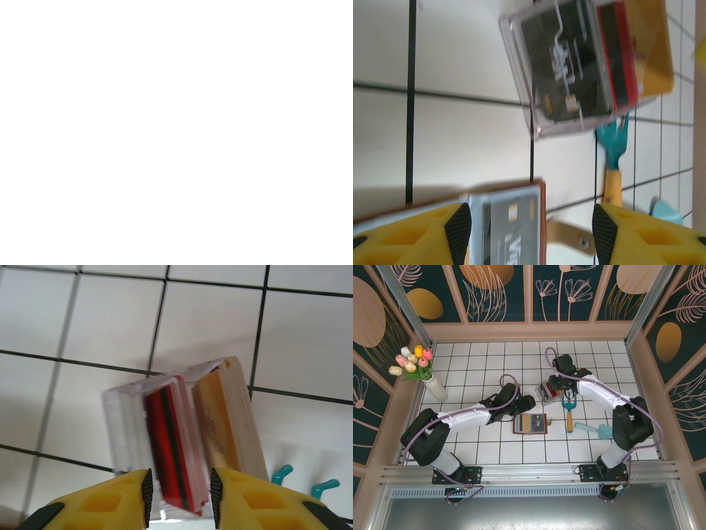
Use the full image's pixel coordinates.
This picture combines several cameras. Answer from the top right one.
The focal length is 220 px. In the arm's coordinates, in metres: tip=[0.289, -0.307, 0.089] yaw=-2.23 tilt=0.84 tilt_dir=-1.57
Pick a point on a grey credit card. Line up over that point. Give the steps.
Grey credit card: at (511, 220)
Going straight down, the gripper lands at: (456, 183)
Gap right in the image ≈ 0.039 m
Gap up in the image ≈ -0.032 m
Image right, in the arm's axes = (cos(yaw), sin(yaw)) = (cos(-2.23), sin(-2.23)) = (-0.612, -0.790)
Image up, in the arm's axes = (-sin(yaw), cos(yaw)) = (0.790, -0.612)
Move = gap right × image right + gap up × image up = 0.039 × (-0.612, -0.790) + (-0.032) × (0.790, -0.612) = (-0.049, -0.011) m
Goal = tip + move = (0.289, -0.307) + (-0.049, -0.011) = (0.240, -0.318) m
Length of the move = √((-0.049)² + (-0.011)²) = 0.050 m
Lined up already (within 0.02 m)? 0.050 ≥ 0.02, so no
